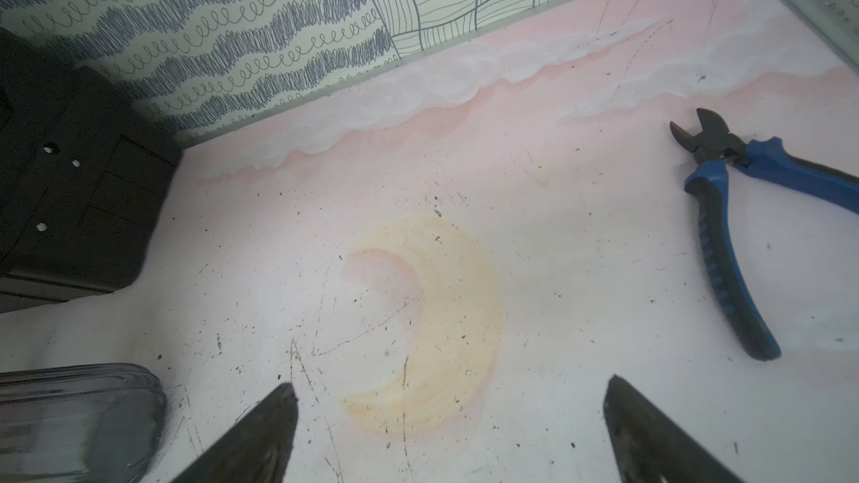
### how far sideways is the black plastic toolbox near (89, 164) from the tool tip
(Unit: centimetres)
35.9 left

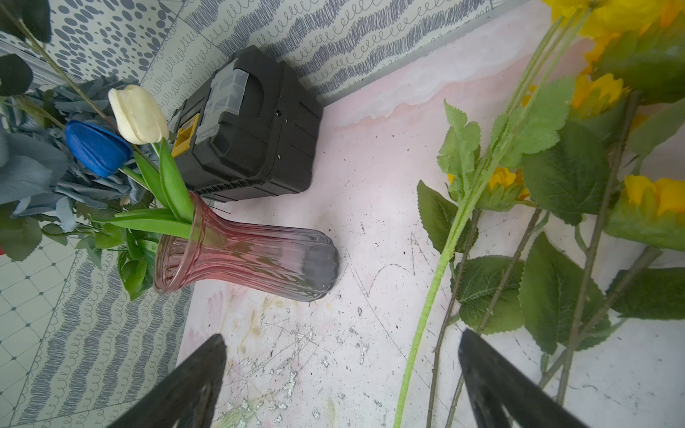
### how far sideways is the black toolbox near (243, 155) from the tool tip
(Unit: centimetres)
14.8 left

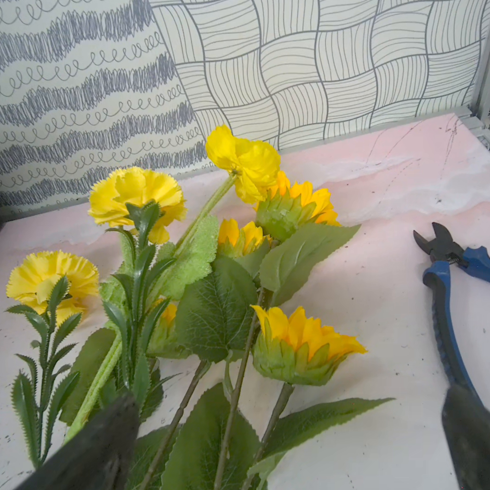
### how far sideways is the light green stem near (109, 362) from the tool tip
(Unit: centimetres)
11.9 left

